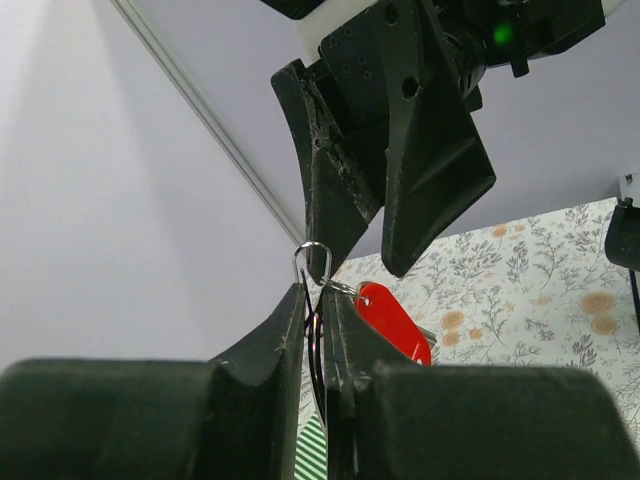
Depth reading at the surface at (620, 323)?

47.3 cm.

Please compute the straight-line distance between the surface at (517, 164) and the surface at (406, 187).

67.6 cm.

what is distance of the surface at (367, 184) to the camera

22.9 cm.

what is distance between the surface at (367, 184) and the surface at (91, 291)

65.6 cm.

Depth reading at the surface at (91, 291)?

69.7 cm.

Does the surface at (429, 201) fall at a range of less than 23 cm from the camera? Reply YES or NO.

YES.

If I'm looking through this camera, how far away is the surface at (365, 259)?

97.3 cm.

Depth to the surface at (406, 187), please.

16.2 cm.

